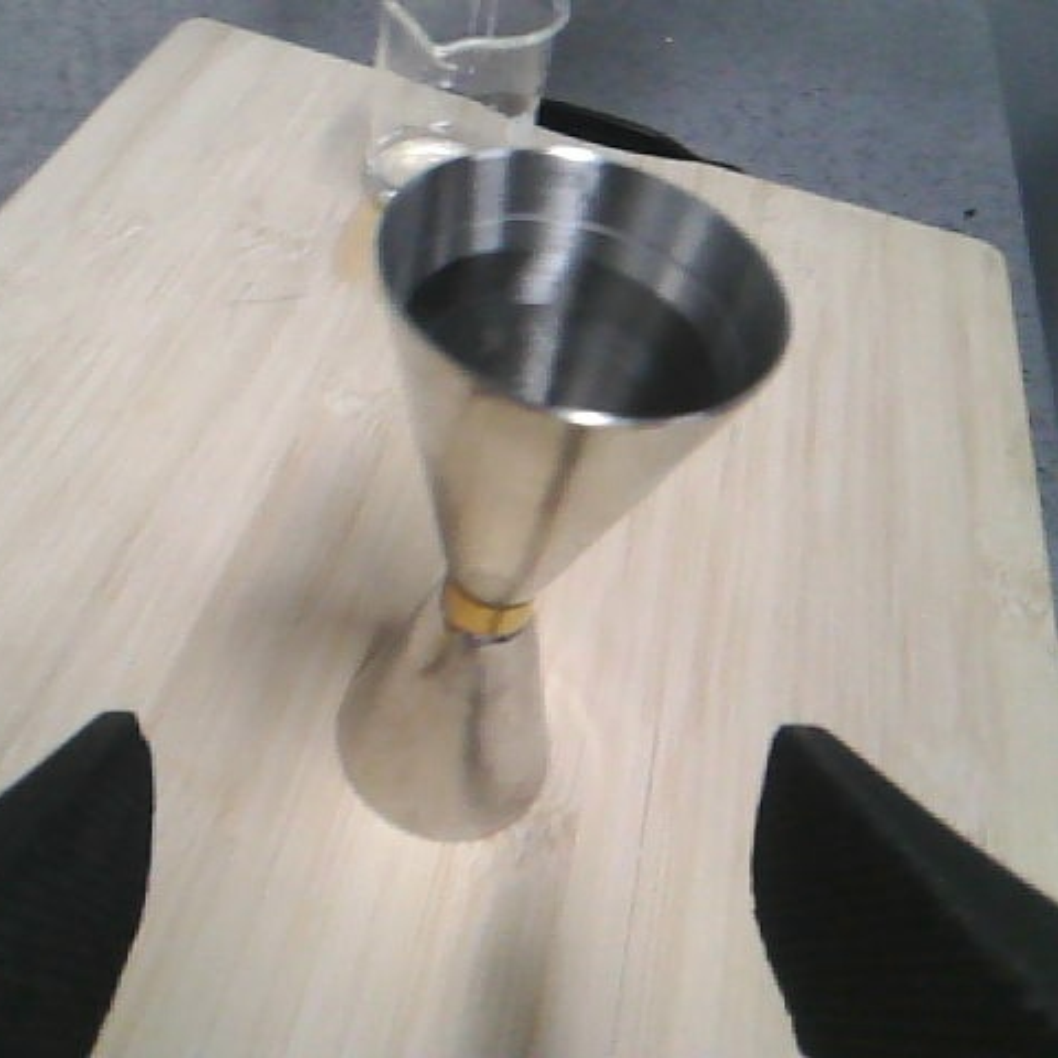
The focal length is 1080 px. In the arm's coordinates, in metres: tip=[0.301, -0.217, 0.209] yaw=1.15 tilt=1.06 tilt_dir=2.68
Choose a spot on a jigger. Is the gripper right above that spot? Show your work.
Jigger: pixel (587, 318)
Spot straight below the gripper: (394, 1014)
Offset right in the image ≈ 0.014 m
Offset up in the image ≈ 0.064 m
Image right, in the arm's axes = (cos(yaw), sin(yaw)) = (cos(1.15), sin(1.15)) = (0.408, 0.913)
Image up, in the arm's axes = (-sin(yaw), cos(yaw)) = (-0.913, 0.408)
Move = offset right × image right + offset up × image up = 0.014 × (0.408, 0.913) + 0.064 × (-0.913, 0.408) = (-0.053, 0.039) m
Target = tip + move = (0.301, -0.217) + (-0.053, 0.039) = (0.248, -0.178) m
Distance to move = √((-0.053)² + 0.039²) = 0.066 m
Lined up (within 0.02 m)? 0.066 ≥ 0.02, so no
